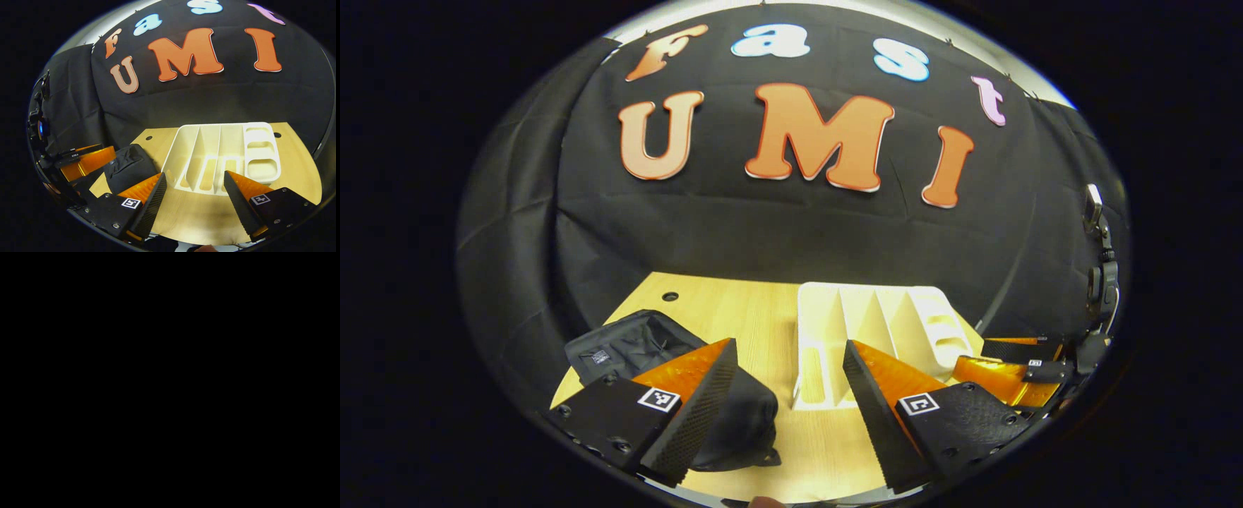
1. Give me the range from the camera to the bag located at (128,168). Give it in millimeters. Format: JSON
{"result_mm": 437}
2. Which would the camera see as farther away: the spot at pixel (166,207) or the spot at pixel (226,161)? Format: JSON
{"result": "spot at pixel (226,161)"}
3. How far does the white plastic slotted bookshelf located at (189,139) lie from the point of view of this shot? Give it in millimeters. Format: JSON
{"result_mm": 418}
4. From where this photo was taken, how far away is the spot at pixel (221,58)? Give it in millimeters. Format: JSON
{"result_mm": 343}
